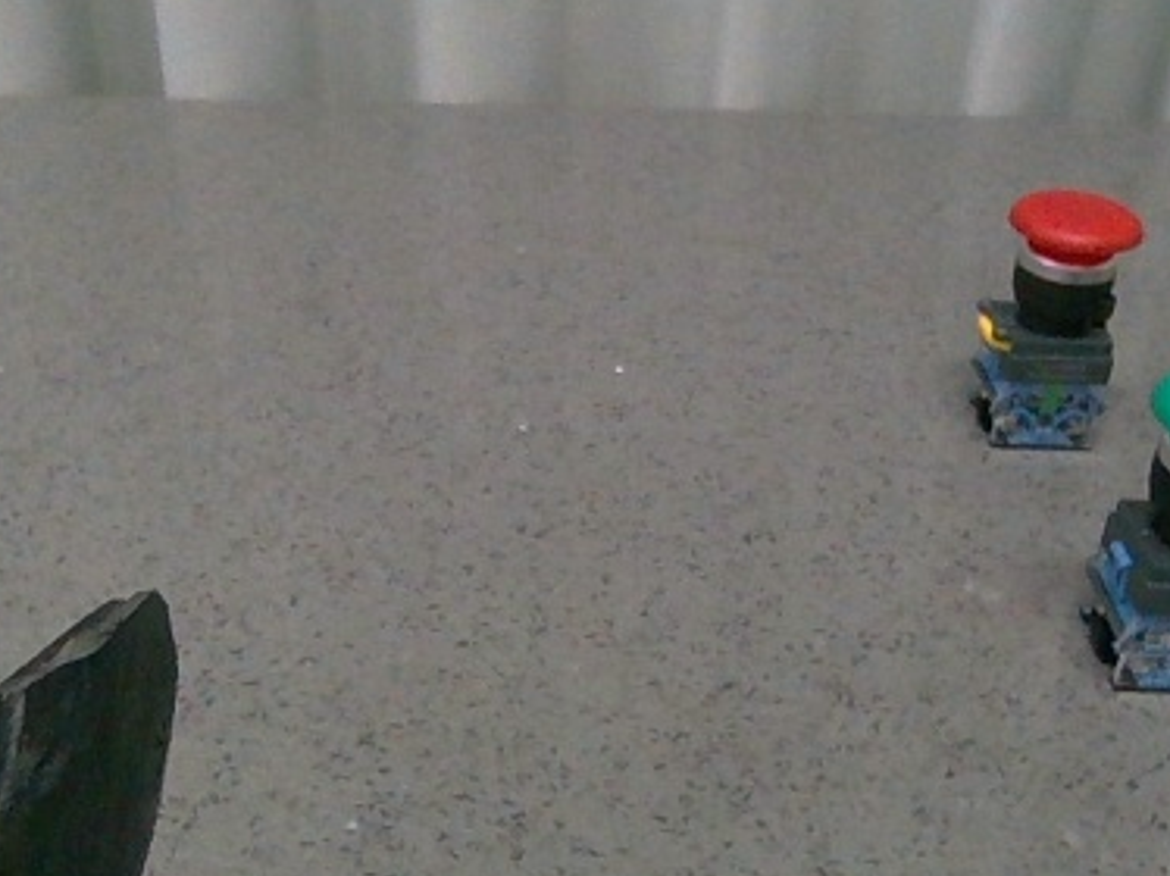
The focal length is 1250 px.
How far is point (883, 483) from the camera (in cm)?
38.0
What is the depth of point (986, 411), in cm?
40.2
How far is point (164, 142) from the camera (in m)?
0.63
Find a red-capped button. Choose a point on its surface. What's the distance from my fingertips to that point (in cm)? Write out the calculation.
Where the fingertips would meet: pixel (679, 586), depth ≈ 10.2 cm
Red-capped button: pixel (1077, 229), depth ≈ 36.1 cm
Ahead = object depth − fingertip depth = 36.1 − 10.2 = 25.9 cm
Right of the fingertips ≈ 14.2 cm
Down from the fingertips ≈ -5.6 cm
Distance = √(ahead² + right² + down²) = √(25.9² + 14.2² + (-5.6)²) = 30.1 cm
